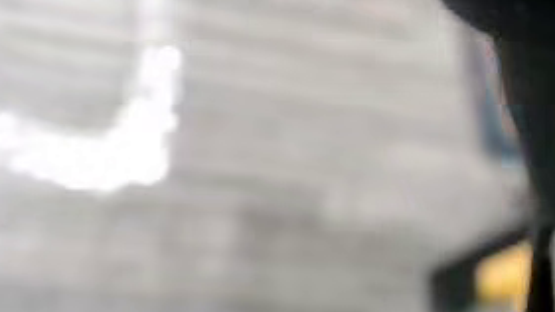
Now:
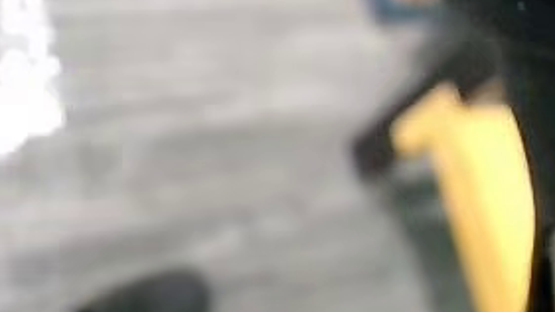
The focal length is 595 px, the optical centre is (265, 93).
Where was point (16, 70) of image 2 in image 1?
[138, 117]
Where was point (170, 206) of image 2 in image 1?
[240, 284]
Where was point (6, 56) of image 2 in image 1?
[133, 103]
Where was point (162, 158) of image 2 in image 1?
[244, 235]
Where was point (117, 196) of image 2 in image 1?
[194, 260]
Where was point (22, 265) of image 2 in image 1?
[96, 303]
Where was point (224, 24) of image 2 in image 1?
[332, 122]
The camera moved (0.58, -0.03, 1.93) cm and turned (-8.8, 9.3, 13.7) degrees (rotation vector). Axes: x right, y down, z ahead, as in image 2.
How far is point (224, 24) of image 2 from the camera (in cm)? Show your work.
In image 1: (332, 122)
Lens distortion: small
Corrected for the turn = (332, 122) rotated by (8.8, -9.3, -13.7) degrees = (230, 26)
Disparity in x = 230 − 224 = 6 px, too small to triangulate
Estimated depth ≈ 63.3 cm
